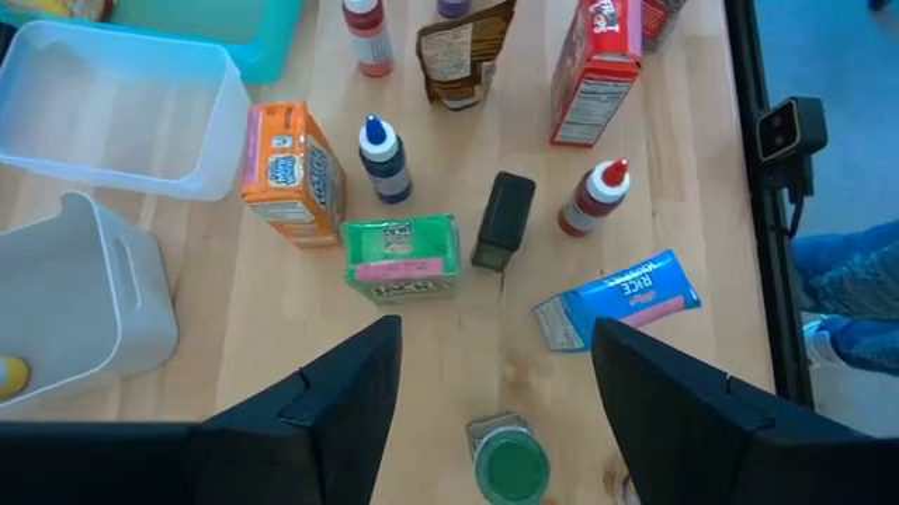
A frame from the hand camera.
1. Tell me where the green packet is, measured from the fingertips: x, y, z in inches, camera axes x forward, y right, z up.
(6.6, -1.6, 0.5)
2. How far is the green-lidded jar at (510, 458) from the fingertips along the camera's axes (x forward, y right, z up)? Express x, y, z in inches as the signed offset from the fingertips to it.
(6.2, 0.9, -3.9)
